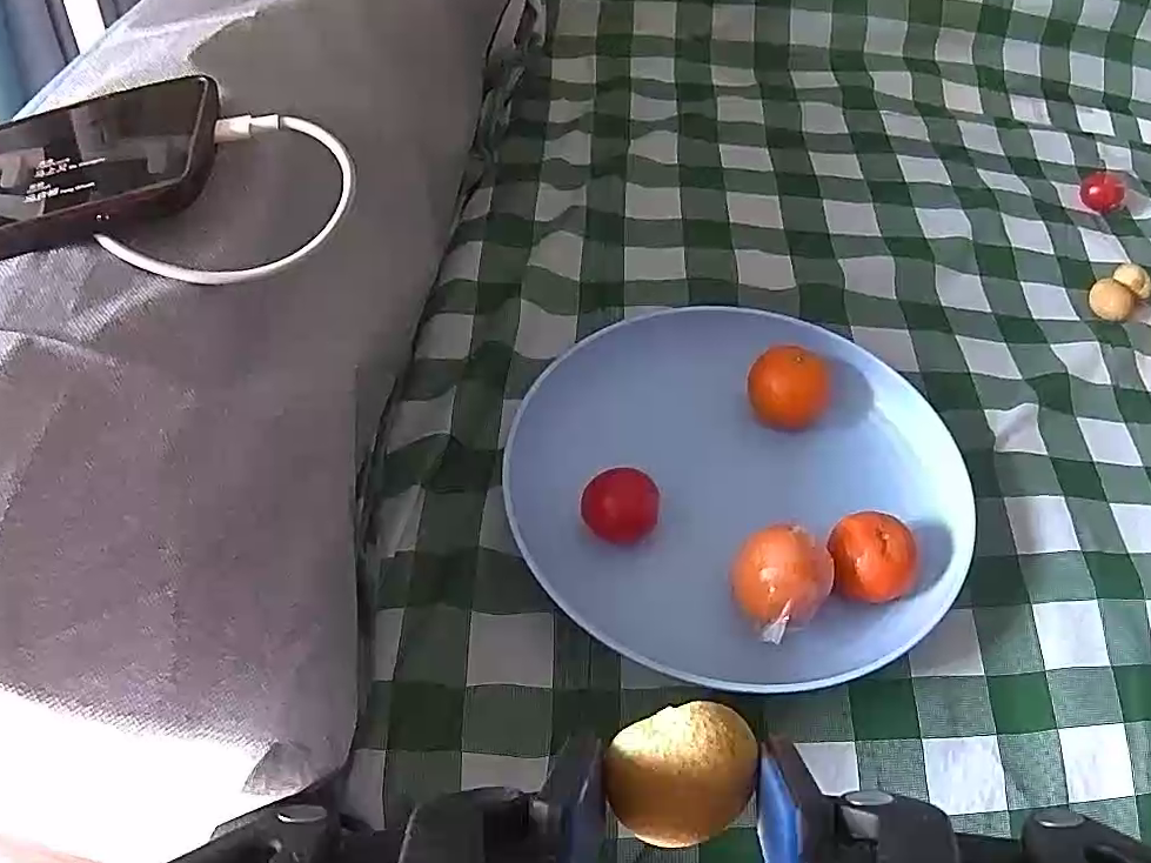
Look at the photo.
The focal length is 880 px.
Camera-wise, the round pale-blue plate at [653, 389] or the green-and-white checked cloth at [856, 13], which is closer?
round pale-blue plate
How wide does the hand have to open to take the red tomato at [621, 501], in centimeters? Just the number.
3
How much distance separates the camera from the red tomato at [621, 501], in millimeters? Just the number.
341
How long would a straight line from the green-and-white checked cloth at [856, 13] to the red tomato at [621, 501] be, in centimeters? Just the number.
50
